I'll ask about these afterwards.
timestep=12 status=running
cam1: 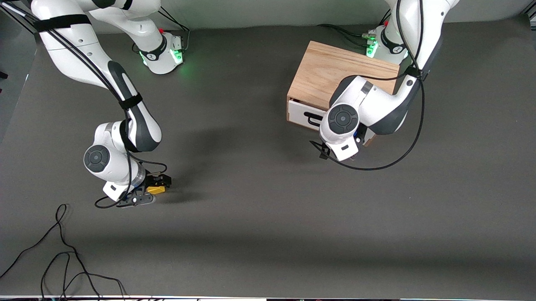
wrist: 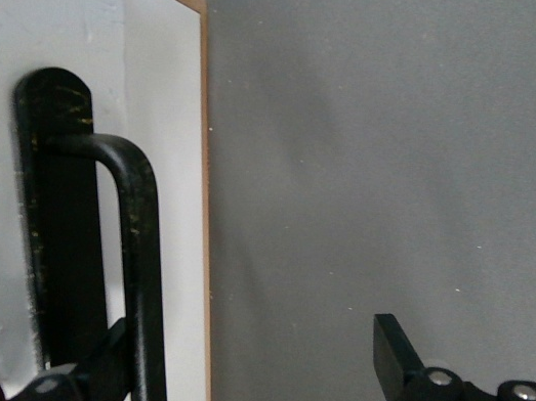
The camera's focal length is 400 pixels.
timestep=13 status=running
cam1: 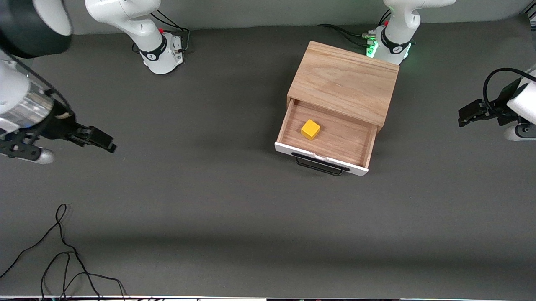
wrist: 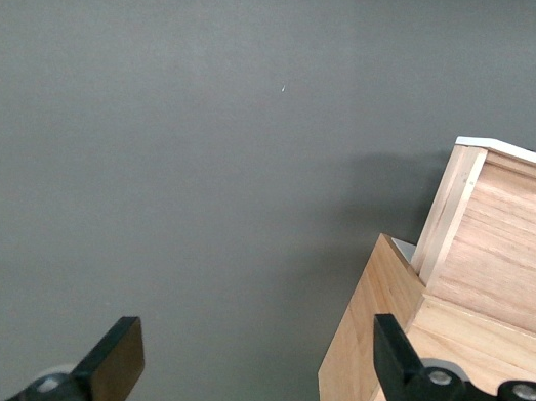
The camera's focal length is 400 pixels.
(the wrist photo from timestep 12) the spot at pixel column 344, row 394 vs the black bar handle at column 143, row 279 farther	The spot at pixel column 344, row 394
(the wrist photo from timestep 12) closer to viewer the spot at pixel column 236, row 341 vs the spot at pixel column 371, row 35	The spot at pixel column 371, row 35
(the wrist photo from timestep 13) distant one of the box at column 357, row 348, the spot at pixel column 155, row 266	The spot at pixel column 155, row 266
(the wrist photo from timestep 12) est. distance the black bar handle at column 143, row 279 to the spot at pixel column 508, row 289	9.2 inches
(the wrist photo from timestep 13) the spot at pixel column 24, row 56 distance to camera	22.3 inches
